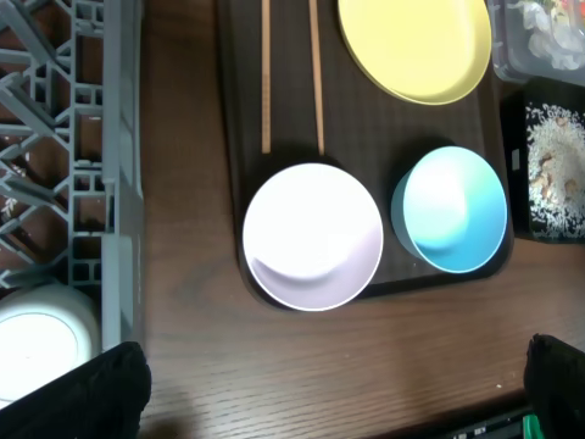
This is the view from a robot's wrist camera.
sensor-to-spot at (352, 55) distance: 39 cm
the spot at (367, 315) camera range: 38 cm
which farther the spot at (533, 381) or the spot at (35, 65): the spot at (35, 65)
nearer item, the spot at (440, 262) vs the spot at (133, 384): the spot at (133, 384)
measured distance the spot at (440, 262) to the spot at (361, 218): 10 cm
